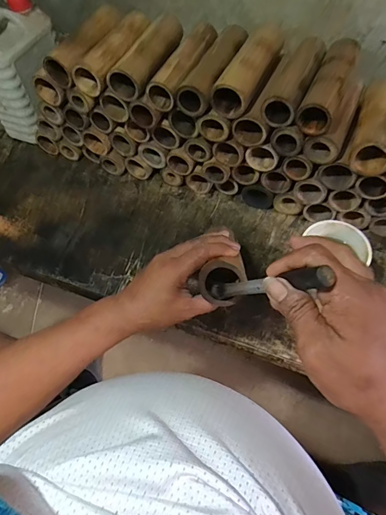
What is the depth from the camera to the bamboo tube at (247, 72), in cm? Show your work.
Edges: (279, 27), (219, 114)
Actual span across the view ≈ 16.2 cm
Apparent span = √((279 - 219)² + (114 - 27)²) = 106 px
Focal length ≈ 370 px
Depth = focal length · actual span / apparent span = 370 · 16.2 / 106 = 56.5 cm
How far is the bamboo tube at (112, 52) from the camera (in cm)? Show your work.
Edges: (135, 11), (80, 91)
Actual span across the view ≈ 16.6 cm
Apparent span = √((135 - 80)² + (91 - 11)²) = 97 px
Depth = focal length · actual span / apparent span = 370 · 16.6 / 97 = 63.3 cm
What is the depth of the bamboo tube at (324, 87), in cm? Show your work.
Edges: (352, 39), (304, 134)
Actual span across the view ≈ 15.8 cm
Apparent span = √((352 - 304)² + (134 - 39)²) = 106 px
Depth = focal length · actual span / apparent span = 370 · 15.8 / 106 = 55.2 cm
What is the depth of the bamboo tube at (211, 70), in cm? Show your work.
Edges: (234, 25), (184, 114)
Actual span across the view ≈ 16.2 cm
Apparent span = √((234 - 184)² + (114 - 25)²) = 102 px
Depth = focal length · actual span / apparent span = 370 · 16.2 / 102 = 58.8 cm
